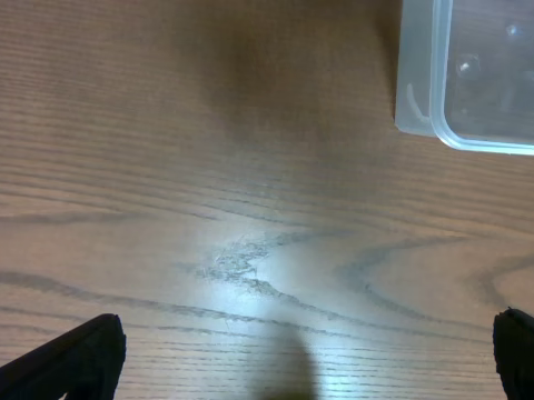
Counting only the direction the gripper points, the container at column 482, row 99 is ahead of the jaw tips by 21.0cm.
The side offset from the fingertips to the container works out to 12.3cm to the right.
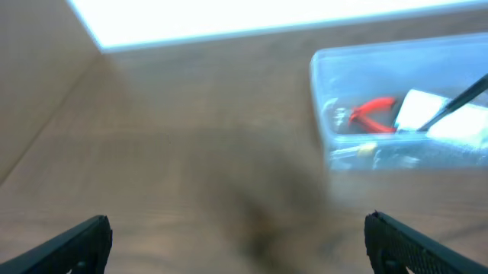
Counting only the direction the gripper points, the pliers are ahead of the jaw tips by 34.3cm.
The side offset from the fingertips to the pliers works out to 23.8cm to the right.
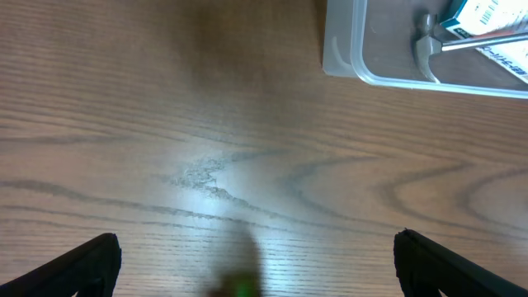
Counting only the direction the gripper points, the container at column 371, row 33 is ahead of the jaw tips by 20.9cm.
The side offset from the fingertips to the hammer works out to 16.4cm to the right.
